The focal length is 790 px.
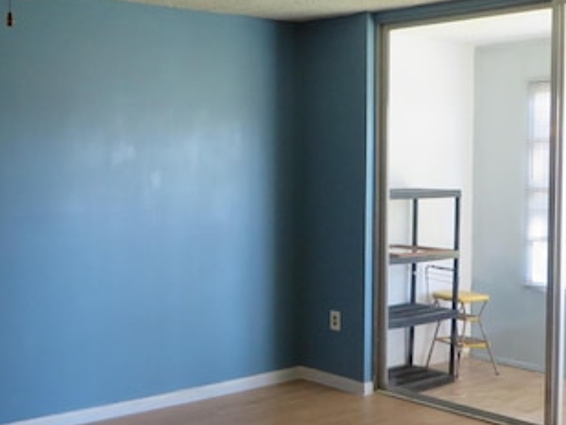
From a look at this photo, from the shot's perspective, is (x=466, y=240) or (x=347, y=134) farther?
(x=466, y=240)

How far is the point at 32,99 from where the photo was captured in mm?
3947

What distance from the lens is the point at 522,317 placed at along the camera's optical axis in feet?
19.5

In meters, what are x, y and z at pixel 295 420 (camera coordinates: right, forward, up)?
(0.06, 4.49, -1.15)

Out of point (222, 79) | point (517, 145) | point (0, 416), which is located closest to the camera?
point (0, 416)

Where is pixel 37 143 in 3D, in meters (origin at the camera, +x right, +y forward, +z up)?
(-1.27, 3.98, 0.36)

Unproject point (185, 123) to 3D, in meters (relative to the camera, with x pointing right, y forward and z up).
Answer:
(-0.58, 4.66, 0.53)

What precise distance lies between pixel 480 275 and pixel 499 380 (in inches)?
34.8

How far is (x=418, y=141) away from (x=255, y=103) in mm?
1293

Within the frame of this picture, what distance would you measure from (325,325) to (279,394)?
1.84ft

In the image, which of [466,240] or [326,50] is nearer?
[326,50]

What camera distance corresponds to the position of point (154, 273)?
14.9ft

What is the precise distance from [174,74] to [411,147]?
186 cm

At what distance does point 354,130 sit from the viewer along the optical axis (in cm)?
503

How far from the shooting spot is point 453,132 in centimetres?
600

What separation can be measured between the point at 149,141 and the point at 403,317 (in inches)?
80.1

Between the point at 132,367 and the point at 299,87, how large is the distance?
213cm

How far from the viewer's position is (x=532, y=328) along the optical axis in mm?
5894

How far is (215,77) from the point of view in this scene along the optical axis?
481 cm

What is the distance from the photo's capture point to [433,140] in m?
5.82

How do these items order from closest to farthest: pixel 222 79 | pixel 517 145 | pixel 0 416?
pixel 0 416
pixel 222 79
pixel 517 145

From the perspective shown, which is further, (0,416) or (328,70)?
(328,70)

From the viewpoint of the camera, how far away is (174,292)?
464cm
